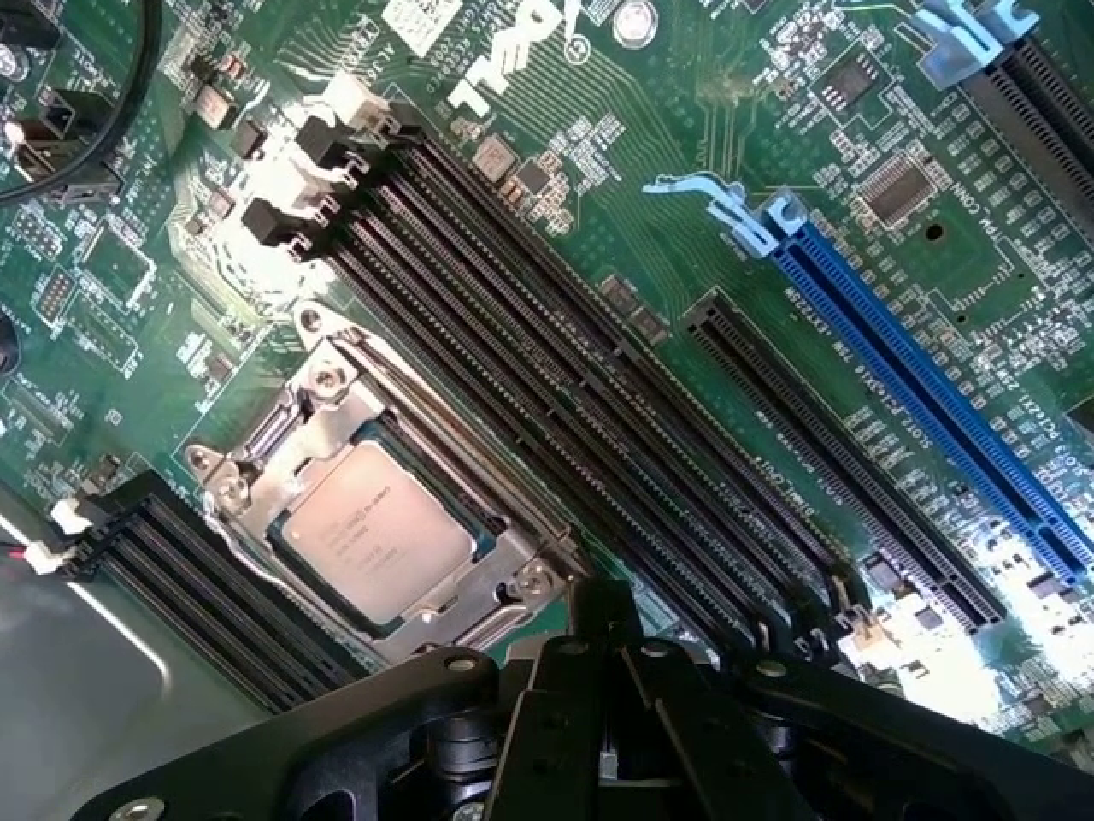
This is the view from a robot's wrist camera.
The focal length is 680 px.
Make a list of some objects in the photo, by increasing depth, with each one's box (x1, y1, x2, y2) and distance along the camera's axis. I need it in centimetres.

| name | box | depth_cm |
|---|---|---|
| silver CPU processor | [186, 301, 581, 665] | 16.7 |
| green motherboard | [0, 0, 1094, 744] | 17.2 |

